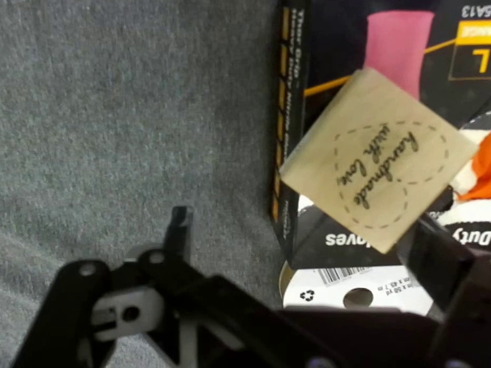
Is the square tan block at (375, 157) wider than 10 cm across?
no
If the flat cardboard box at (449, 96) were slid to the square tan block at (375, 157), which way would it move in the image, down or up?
down
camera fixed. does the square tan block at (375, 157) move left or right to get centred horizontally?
left
